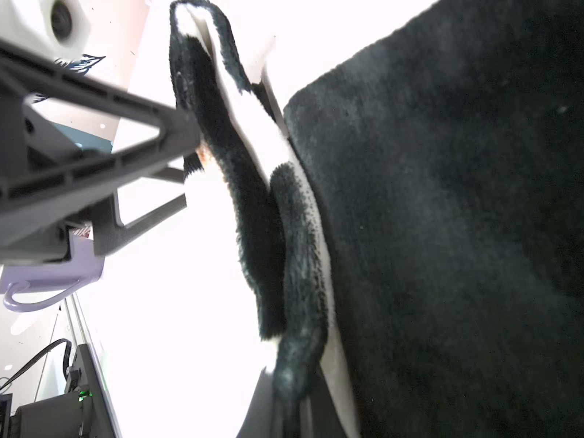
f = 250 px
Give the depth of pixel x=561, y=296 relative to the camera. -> 6.9 centimeters, roughly.
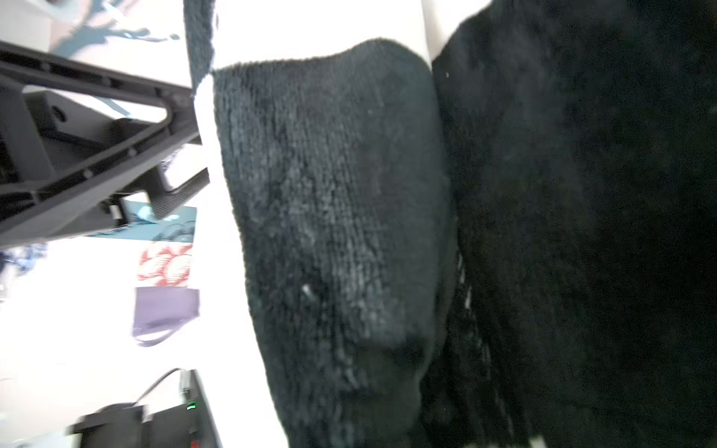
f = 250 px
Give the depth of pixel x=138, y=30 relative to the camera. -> 53.1 centimeters, roughly.
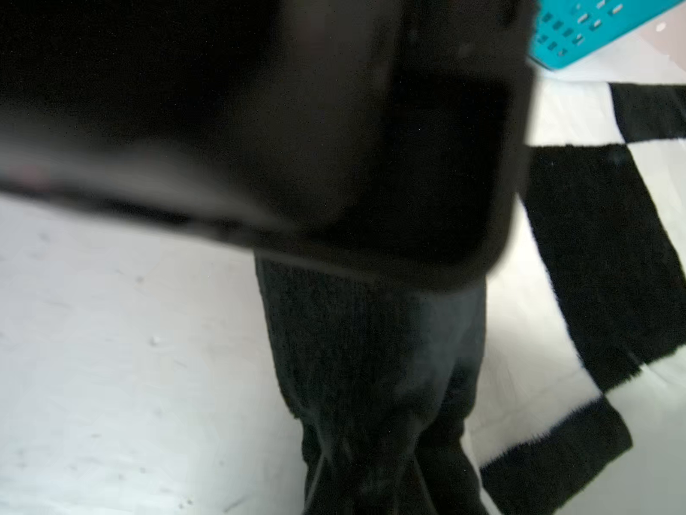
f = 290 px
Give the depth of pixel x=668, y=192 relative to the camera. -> 23.1 centimeters, roughly.
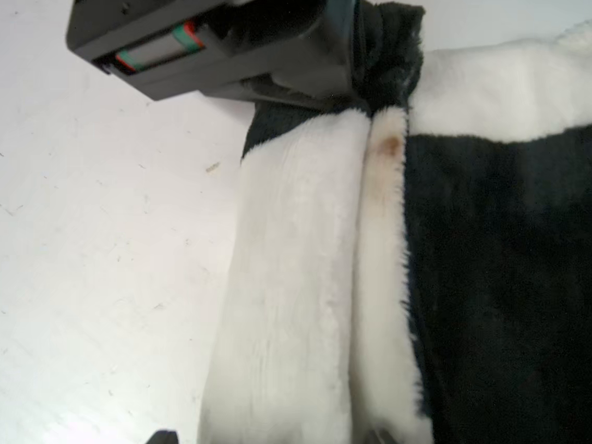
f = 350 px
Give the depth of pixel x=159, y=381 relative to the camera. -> 14.0 centimeters, roughly.
